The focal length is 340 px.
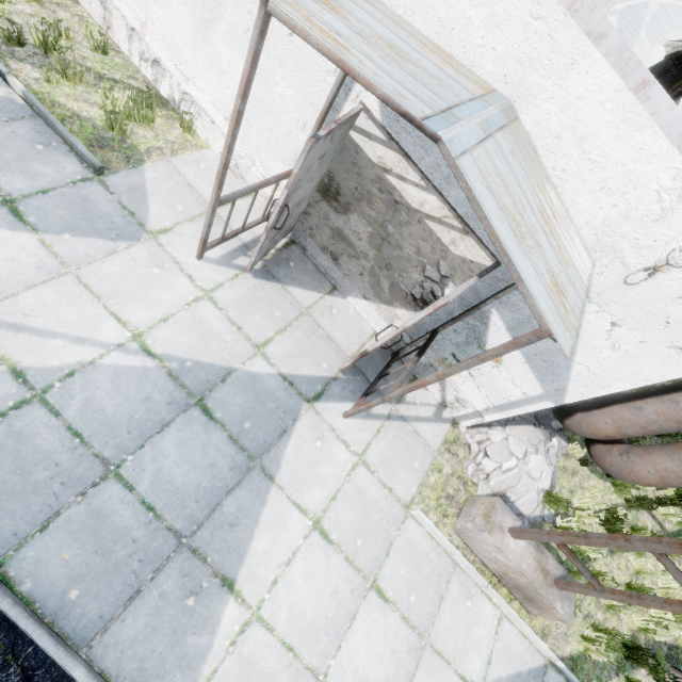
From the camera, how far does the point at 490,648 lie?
14.8 feet

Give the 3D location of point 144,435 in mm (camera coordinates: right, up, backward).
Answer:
(-2042, -979, -3541)

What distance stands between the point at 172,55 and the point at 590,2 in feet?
16.7

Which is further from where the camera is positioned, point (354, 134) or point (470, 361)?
point (354, 134)

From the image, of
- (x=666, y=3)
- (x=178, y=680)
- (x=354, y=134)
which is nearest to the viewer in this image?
(x=178, y=680)

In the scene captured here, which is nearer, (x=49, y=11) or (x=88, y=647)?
(x=88, y=647)

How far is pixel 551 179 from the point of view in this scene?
10.4ft

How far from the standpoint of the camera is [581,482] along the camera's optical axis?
6.82m

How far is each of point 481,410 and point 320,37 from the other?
497cm

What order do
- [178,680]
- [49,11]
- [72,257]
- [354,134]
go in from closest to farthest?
[178,680], [72,257], [49,11], [354,134]

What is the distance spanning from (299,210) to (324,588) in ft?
15.6

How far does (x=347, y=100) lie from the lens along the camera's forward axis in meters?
3.81

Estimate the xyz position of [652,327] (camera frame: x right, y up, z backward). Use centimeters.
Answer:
(309, 13, -338)

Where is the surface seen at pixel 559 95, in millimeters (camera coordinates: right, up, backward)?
(1810, 2030, -2818)

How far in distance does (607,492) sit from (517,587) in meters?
3.87

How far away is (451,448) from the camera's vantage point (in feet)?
18.1

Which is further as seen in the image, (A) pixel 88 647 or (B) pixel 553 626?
(B) pixel 553 626

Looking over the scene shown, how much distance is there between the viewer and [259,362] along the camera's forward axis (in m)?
4.46

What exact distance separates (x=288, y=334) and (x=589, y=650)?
21.7 feet

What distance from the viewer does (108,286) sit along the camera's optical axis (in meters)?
3.92

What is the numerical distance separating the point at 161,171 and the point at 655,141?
5525 millimetres

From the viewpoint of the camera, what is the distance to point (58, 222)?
3.92m

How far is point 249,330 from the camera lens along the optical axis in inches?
180
